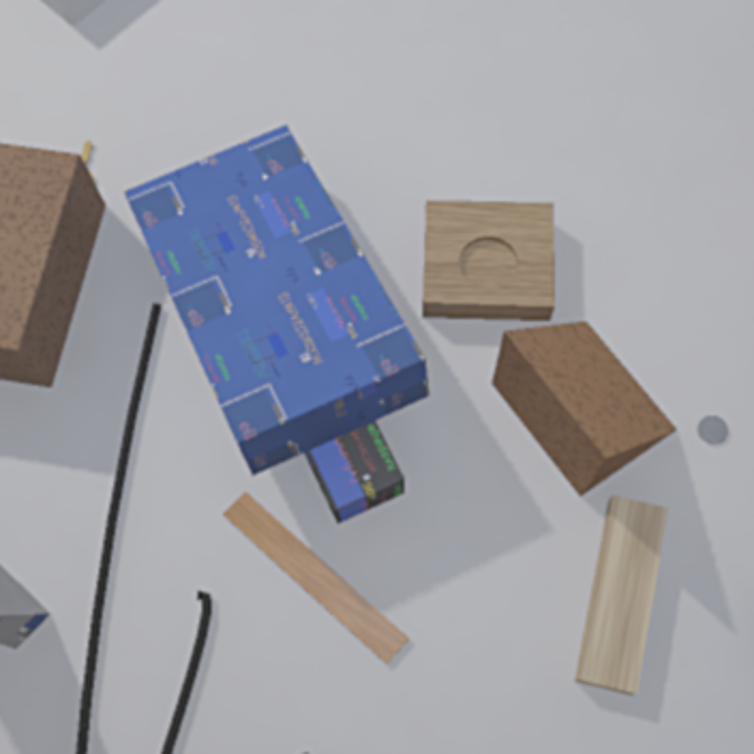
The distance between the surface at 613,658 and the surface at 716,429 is 6 inches.
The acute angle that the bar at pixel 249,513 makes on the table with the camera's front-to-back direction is 45°.
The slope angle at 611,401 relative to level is 46°.
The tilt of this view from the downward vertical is 23°.
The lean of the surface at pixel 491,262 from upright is 90°.
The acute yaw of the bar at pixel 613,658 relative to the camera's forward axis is 17°.
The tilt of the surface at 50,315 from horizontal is 90°.
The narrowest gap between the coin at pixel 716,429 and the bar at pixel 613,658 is 2 inches.
